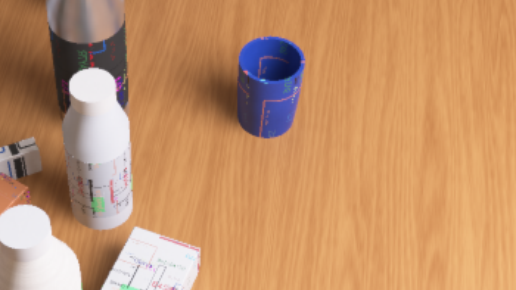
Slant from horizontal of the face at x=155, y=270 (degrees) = 0 degrees
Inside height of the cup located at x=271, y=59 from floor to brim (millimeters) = 60 mm
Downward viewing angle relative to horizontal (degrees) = 49 degrees
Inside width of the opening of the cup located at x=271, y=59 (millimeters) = 43 mm
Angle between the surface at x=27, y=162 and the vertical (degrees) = 0 degrees
